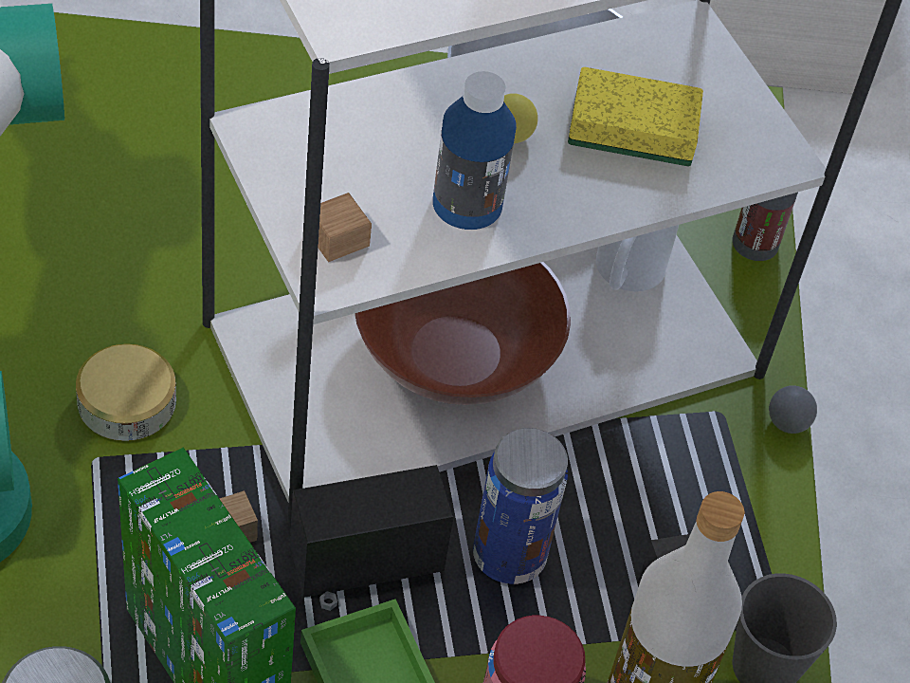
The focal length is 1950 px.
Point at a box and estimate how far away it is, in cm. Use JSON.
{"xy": [199, 581], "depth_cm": 138.6}
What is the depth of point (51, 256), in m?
1.803
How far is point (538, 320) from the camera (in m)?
1.761
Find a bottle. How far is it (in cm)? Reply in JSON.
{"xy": [685, 604], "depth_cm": 138.7}
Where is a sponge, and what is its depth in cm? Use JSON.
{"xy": [636, 117], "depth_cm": 156.6}
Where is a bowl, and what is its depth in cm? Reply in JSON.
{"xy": [472, 336], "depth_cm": 177.3}
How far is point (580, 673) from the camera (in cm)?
147.9
